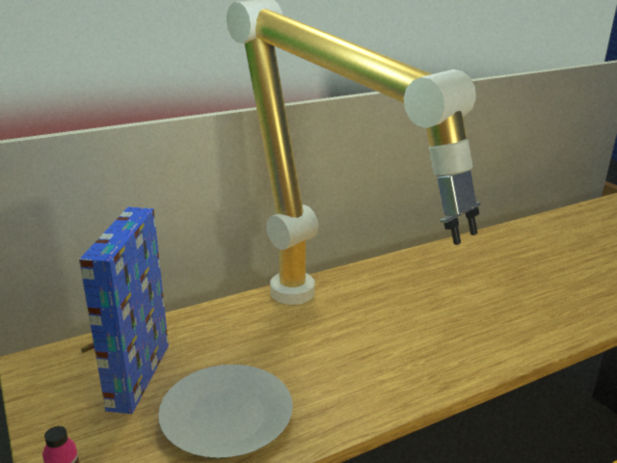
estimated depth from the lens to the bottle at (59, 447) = 89.4 cm
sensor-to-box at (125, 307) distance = 102.4 cm
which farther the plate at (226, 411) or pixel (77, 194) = Pixel (77, 194)
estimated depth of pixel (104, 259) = 95.4 cm
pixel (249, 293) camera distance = 143.7 cm
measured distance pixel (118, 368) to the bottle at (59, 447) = 17.3 cm
